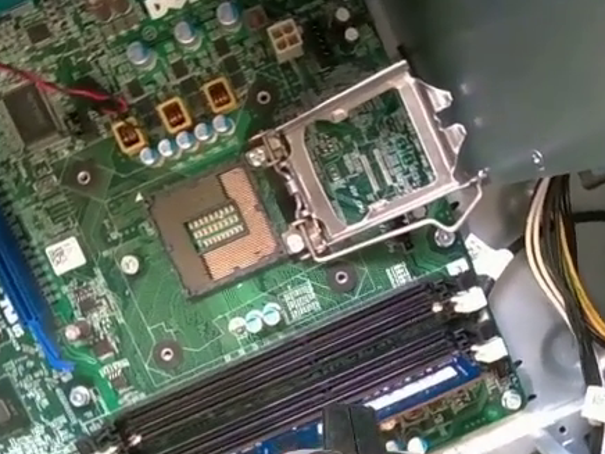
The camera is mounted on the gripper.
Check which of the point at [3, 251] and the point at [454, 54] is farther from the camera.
the point at [3, 251]
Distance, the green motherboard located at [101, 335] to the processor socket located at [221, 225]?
0.064 m
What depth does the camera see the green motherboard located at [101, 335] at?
0.213 m
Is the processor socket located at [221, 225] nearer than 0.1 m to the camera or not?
no
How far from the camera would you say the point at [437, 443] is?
0.216 m
